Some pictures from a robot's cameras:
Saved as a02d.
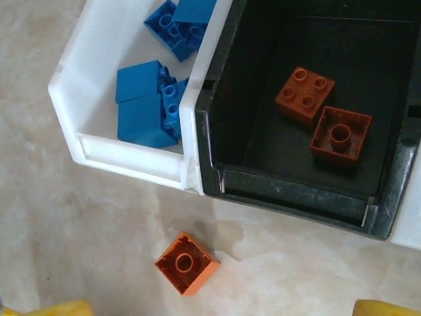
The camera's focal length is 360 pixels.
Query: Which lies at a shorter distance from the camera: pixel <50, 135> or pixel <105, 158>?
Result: pixel <105, 158>
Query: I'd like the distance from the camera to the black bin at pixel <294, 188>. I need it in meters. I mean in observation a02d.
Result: 0.215
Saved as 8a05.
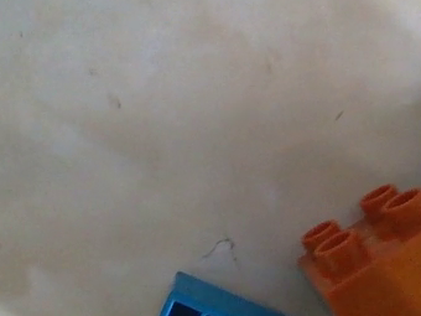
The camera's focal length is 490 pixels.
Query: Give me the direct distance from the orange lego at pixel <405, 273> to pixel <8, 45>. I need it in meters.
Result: 0.100
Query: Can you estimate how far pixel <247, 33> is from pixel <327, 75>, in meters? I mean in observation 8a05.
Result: 0.021
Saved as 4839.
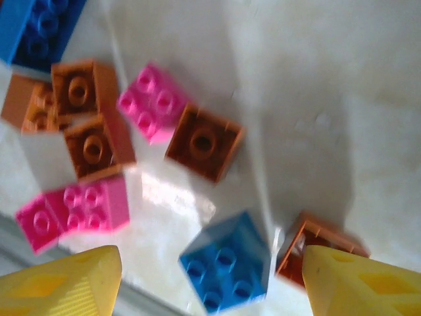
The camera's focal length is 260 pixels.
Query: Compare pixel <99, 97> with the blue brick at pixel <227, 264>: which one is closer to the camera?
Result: blue brick at pixel <227, 264>
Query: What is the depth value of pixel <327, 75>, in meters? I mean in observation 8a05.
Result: 0.117
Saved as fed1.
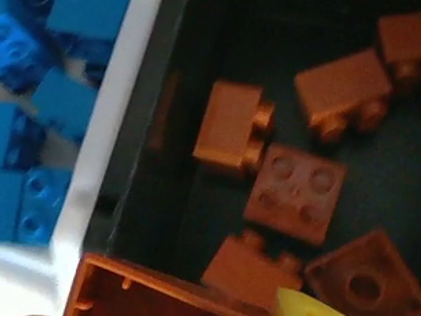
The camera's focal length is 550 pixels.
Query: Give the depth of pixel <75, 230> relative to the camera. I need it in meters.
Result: 0.171
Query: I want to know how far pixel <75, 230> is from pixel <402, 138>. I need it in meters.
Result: 0.143
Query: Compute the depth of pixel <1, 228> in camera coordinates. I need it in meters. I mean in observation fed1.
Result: 0.223
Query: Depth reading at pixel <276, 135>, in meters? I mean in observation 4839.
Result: 0.143
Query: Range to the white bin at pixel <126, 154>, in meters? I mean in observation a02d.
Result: 0.268
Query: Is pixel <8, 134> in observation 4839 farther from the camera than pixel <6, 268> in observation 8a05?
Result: yes
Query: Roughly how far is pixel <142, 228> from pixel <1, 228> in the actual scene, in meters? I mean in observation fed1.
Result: 0.072
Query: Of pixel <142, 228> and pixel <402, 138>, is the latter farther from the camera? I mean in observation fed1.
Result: yes
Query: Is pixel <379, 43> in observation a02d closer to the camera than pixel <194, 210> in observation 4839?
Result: no
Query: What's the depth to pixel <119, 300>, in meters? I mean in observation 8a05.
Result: 0.117
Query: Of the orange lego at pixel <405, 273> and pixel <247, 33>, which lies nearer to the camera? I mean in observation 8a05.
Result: orange lego at pixel <405, 273>
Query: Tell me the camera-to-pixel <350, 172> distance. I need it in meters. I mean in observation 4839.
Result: 0.134
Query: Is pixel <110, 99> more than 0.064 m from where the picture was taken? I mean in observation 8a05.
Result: yes
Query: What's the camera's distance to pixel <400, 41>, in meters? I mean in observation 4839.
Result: 0.122
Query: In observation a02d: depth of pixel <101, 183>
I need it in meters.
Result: 0.318
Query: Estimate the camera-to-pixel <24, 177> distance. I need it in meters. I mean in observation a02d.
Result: 0.353
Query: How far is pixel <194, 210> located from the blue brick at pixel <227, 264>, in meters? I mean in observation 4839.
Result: 0.052
